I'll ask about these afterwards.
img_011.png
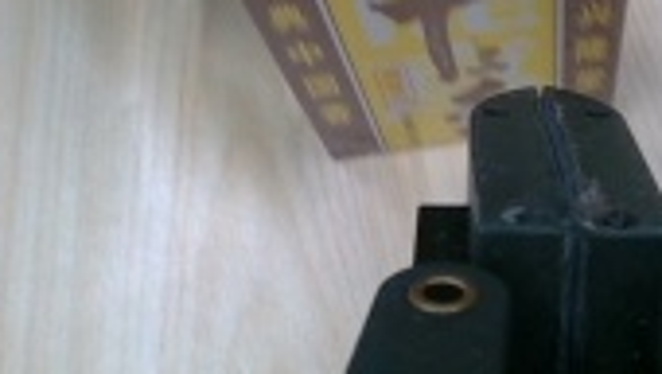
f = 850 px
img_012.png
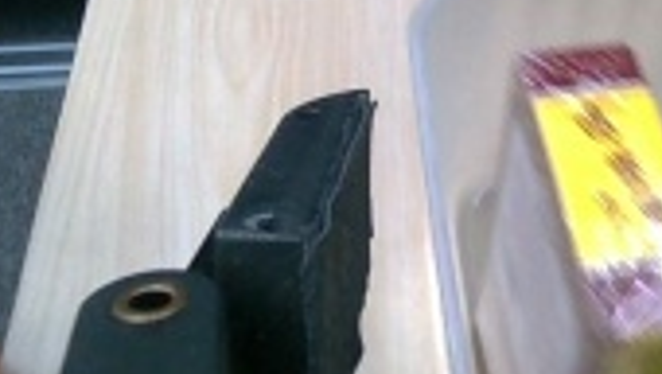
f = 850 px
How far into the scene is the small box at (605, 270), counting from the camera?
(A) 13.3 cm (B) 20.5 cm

A

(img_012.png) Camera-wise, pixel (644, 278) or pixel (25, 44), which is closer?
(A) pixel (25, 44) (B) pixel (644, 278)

B

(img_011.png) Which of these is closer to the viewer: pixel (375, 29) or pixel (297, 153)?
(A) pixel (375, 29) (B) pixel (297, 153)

A

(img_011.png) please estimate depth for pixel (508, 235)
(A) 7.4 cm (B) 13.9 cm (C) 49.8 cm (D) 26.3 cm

A

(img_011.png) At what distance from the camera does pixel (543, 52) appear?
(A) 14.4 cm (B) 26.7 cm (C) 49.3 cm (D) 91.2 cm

A

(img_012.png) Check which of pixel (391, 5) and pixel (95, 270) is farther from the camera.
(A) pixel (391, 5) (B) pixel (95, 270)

A

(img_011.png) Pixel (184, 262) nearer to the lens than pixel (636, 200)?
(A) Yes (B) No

B

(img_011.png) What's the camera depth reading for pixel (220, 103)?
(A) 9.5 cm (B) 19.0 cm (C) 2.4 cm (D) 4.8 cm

B

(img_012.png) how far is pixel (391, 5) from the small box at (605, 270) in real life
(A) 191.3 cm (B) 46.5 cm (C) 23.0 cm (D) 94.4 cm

C

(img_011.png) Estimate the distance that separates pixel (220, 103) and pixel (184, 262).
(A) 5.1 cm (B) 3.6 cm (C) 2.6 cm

B

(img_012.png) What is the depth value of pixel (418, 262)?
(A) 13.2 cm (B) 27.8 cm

B

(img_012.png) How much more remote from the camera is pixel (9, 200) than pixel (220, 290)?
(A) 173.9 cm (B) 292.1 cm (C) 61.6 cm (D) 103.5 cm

D

